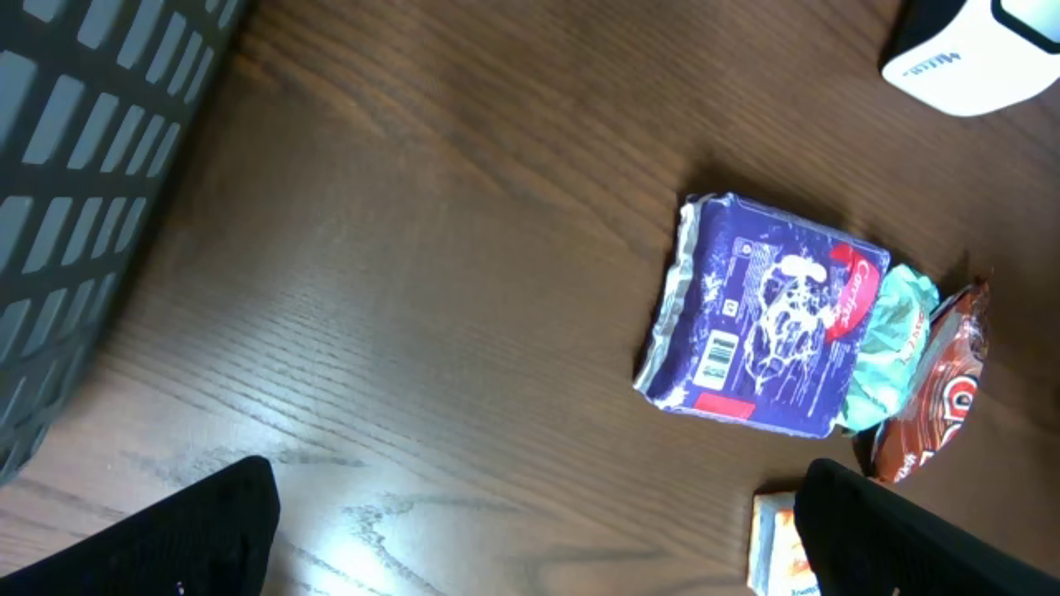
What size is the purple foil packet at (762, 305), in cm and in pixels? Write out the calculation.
True size ≈ 12.3 cm
Opposite edges: (725, 421), (791, 216)
Size in the image = √((791 - 725)² + (421 - 216)²) = 215 px
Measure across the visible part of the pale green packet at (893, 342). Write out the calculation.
True size ≈ 10.9 cm
Opposite edges: (865, 427), (917, 273)
Size in the image = √((917 - 865)² + (427 - 273)²) = 163 px
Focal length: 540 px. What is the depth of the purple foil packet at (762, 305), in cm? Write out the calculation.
Depth = focal length × true size / size in the image = 540 × 12.3 / 215 = 30.9 cm
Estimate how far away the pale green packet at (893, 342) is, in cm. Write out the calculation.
Depth = focal length × true size / size in the image = 540 × 10.9 / 163 = 36.1 cm
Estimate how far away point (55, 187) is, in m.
0.199
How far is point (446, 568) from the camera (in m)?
0.344
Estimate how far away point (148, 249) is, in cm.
28.3
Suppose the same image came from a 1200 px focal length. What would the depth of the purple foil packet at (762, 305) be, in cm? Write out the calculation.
Depth = focal length × true size / size in the image = 1200 × 12.3 / 215 = 68.7 cm
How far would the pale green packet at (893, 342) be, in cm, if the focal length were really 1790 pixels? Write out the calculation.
Depth = focal length × true size / size in the image = 1790 × 10.9 / 163 = 119.7 cm
